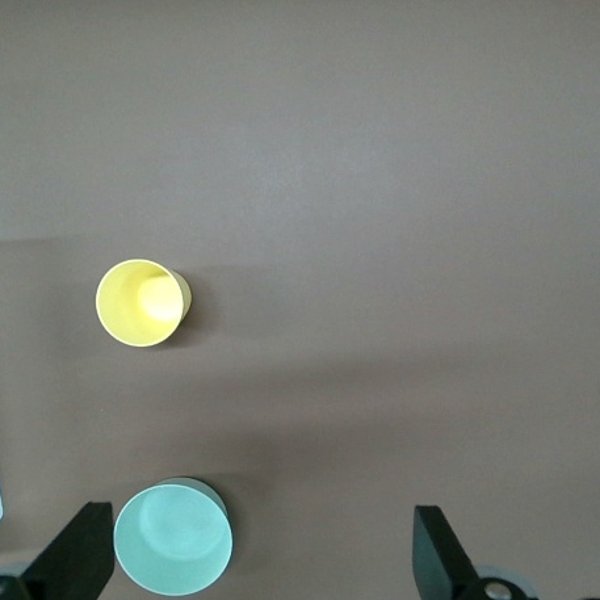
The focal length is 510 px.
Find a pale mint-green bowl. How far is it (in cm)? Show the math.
Pixel: (172, 535)
Endpoints: (149, 489), (200, 590)
Span in pixels = √((200 − 149)² + (590 − 489)²) = 113 px
Physical span ≈ 11.7 cm
Distance from the camera = focal length × physical span / span in pixels = 510 × 11.7 / 113 = 52.8 cm
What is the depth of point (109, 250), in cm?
51.6
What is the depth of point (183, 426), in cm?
54.7
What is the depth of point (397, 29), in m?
0.48
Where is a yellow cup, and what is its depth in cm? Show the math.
Pixel: (143, 298)
Endpoints: (122, 342), (158, 265)
Span in pixels = √((158 − 122)² + (342 − 265)²) = 85 px
Physical span ≈ 8.1 cm
Distance from the camera = focal length × physical span / span in pixels = 510 × 8.1 / 85 = 48.6 cm
